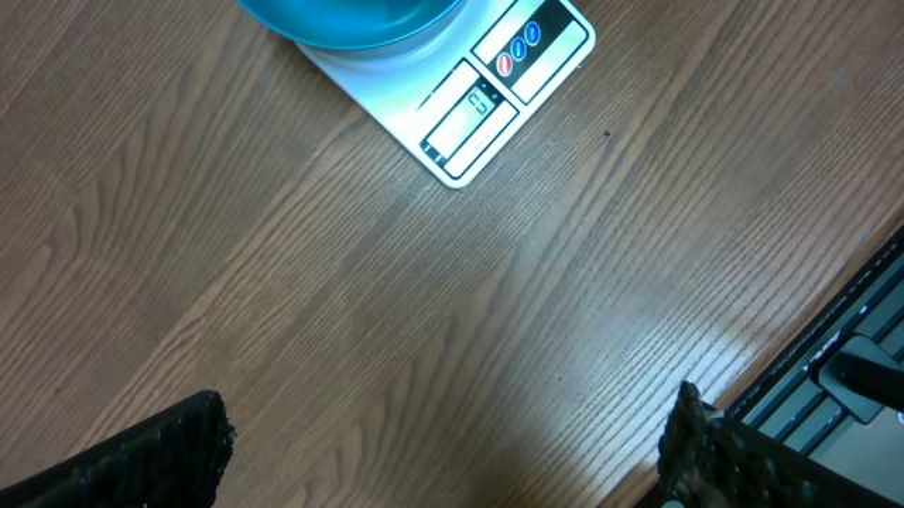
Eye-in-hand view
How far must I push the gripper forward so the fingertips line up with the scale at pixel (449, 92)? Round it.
27 centimeters
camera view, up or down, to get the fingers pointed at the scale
up
